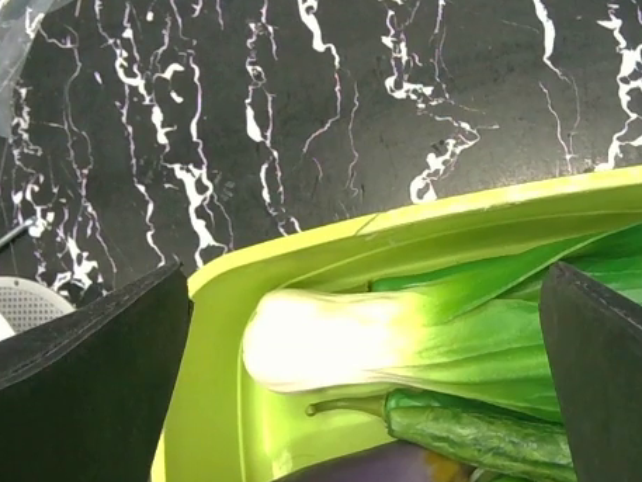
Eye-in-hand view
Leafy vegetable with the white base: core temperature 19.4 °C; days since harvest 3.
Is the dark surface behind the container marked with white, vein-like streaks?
Yes, the dark surface is marked with white, vein-like streaks.

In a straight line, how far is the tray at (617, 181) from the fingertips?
6.5 in

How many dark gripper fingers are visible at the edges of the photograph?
Two dark gripper fingers are visible.

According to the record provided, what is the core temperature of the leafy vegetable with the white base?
The core temperature of the leafy vegetable is 19.4 °C.

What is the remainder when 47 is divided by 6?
The remainder when 47 is divided by 6 is 5.

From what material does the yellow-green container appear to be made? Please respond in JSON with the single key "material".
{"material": "plastic"}

